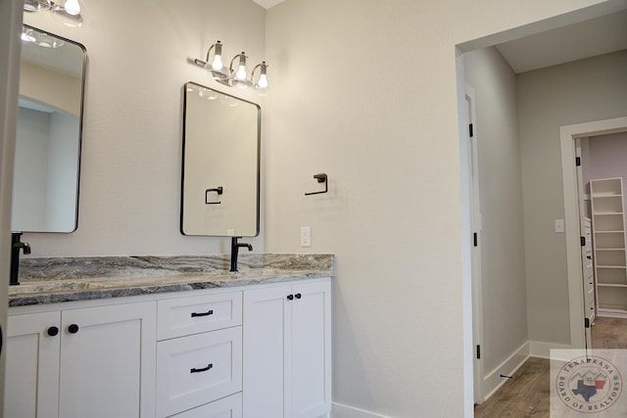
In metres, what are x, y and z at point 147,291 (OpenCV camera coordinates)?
(-0.62, 0.31, 1.51)

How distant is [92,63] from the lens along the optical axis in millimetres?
1959

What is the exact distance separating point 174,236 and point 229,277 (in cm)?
51

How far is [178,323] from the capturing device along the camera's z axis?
1.62 m

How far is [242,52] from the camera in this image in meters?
2.68

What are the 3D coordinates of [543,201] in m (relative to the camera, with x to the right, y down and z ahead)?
(2.22, -0.08, 3.93)

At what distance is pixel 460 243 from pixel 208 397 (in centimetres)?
135

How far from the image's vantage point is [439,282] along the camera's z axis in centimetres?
206

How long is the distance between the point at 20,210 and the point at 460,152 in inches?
79.3

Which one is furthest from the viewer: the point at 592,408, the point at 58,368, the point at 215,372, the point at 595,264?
the point at 595,264

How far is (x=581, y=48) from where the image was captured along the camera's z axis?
3.56 m

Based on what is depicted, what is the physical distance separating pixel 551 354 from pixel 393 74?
3.12 m

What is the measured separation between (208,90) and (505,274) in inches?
108

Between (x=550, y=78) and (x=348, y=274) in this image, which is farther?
(x=550, y=78)

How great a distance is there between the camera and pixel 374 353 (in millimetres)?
2268

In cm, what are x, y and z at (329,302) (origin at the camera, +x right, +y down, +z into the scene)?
(10, 56, 241)

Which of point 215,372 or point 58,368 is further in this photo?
point 215,372

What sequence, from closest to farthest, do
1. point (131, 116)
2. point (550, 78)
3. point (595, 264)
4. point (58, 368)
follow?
point (58, 368) → point (131, 116) → point (550, 78) → point (595, 264)

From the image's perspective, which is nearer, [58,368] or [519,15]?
[58,368]

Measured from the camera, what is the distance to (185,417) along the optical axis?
1610 mm

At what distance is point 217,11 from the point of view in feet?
8.50

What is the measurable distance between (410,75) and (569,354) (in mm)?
3098

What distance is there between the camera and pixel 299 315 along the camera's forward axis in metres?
2.18
